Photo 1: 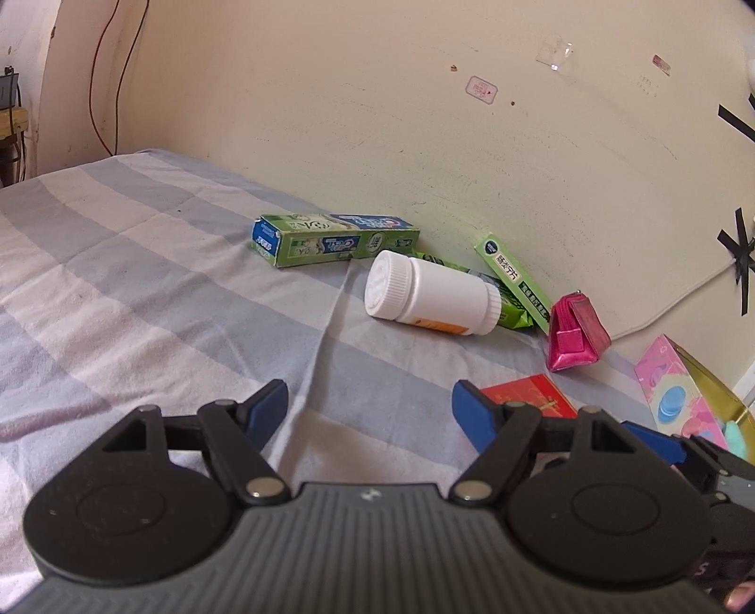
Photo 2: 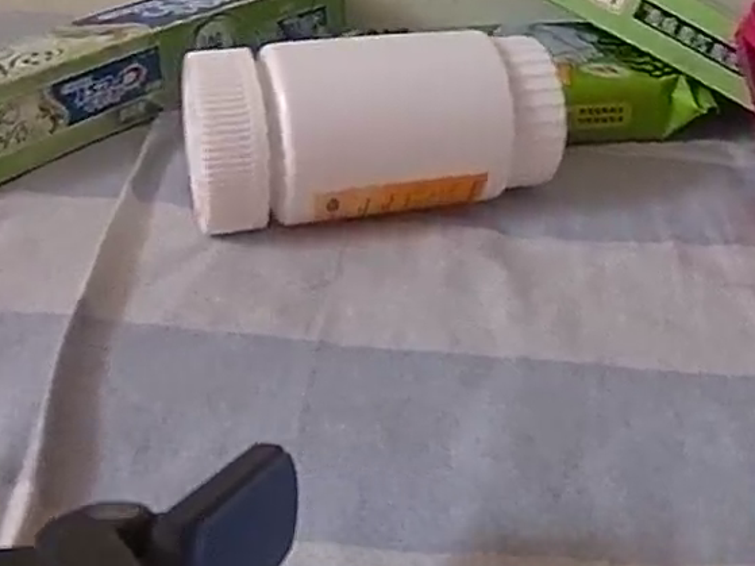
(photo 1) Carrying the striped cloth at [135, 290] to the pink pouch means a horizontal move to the right in the frame.
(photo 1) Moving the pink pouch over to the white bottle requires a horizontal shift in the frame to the left.
